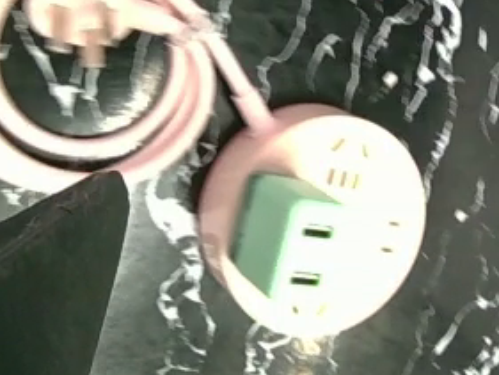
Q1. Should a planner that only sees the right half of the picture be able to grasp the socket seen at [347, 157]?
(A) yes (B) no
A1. A

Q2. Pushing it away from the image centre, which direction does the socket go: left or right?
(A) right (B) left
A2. A

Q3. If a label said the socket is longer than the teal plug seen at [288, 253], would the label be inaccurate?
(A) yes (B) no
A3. B

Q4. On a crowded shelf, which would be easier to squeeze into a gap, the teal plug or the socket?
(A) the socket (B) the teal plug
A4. B

